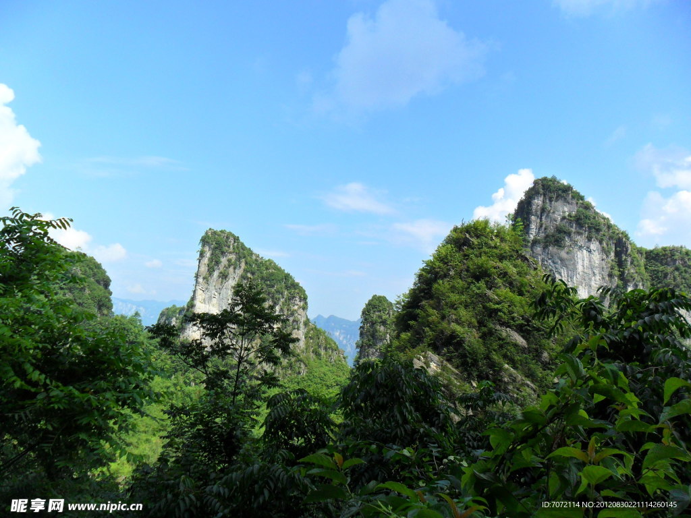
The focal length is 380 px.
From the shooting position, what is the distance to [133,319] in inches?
1474

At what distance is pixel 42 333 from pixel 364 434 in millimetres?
3675

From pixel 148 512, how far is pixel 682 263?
186ft

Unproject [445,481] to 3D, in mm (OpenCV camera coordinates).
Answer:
(311, 698, 1179)

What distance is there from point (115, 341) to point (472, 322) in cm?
1458

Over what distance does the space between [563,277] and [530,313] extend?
2256 centimetres

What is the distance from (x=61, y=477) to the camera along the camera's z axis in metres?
4.50

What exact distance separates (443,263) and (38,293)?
17.4 m

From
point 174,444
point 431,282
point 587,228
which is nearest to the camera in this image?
point 174,444

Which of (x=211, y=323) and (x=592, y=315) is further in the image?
(x=211, y=323)

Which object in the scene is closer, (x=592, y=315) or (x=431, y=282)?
(x=592, y=315)

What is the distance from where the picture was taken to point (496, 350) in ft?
50.6

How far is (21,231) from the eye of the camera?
14.8 feet

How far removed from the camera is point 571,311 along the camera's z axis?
3.58 m

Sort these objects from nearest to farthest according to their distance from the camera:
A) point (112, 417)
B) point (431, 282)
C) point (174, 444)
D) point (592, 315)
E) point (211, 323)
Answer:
1. point (592, 315)
2. point (112, 417)
3. point (174, 444)
4. point (211, 323)
5. point (431, 282)

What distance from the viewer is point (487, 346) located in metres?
15.5

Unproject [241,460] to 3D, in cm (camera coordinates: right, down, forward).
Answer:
(-99, 192, 359)

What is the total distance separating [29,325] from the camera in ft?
13.5

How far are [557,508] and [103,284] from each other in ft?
204

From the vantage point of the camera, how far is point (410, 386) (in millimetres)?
3381

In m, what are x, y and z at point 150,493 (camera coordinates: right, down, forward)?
(-1.83, 2.20, 3.53)

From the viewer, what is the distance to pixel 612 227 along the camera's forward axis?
128 ft

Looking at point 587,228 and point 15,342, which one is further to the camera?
point 587,228
